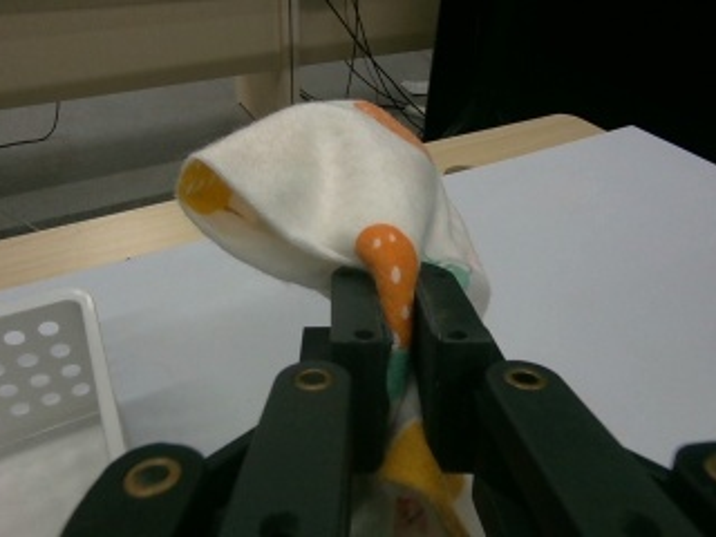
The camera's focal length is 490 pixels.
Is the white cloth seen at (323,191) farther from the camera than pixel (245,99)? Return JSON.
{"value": false}
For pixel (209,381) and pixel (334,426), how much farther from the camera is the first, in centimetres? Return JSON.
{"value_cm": 22.9}
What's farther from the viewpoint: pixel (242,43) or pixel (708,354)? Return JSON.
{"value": "pixel (242,43)"}
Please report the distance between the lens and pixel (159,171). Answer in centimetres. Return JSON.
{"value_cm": 172.7}
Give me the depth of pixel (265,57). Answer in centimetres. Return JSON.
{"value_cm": 163.7}
